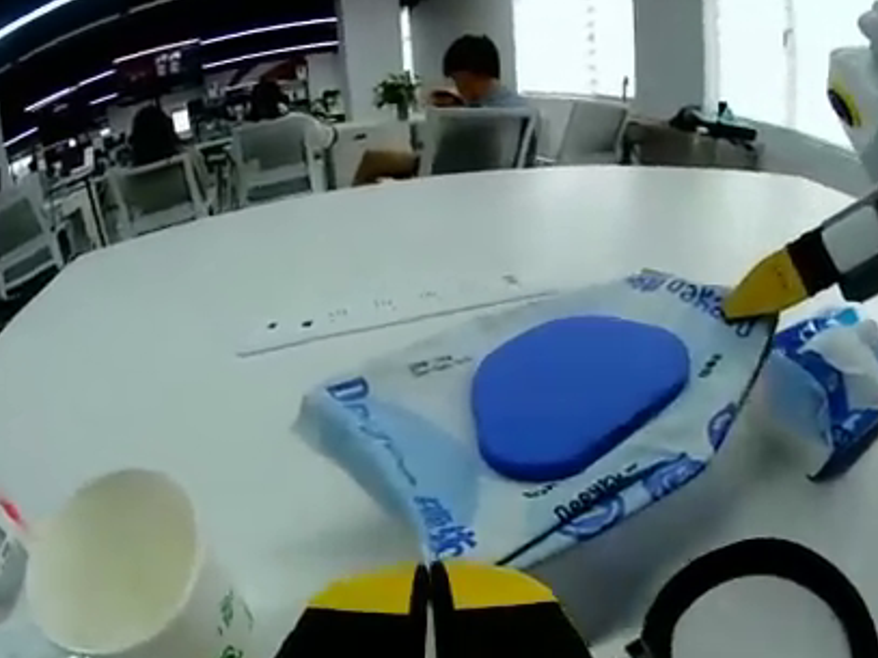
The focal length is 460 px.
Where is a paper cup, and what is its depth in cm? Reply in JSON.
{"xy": [177, 600], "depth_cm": 9.6}
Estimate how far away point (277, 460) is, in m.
0.251
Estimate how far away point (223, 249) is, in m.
0.612
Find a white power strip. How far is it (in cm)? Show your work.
Location: (385, 309)
Edge pixels: (244, 340), (527, 282)
Apparent size = √((527 − 244)² + (340 − 282)²) = 289 px
Physical size ≈ 27.4 cm
Depth = focal length × physical size / apparent size = 460 × 27.4 / 289 = 43.6 cm
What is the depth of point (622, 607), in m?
0.164
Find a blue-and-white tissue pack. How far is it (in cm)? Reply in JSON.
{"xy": [829, 385], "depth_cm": 19.8}
